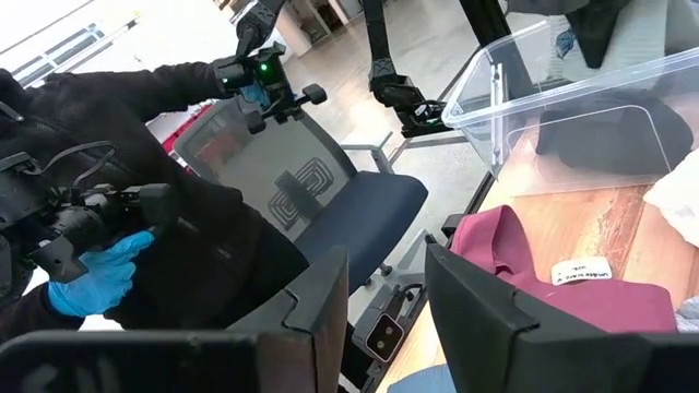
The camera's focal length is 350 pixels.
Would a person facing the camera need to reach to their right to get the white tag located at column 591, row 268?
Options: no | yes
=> no
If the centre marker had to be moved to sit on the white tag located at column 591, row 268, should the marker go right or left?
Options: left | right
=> right
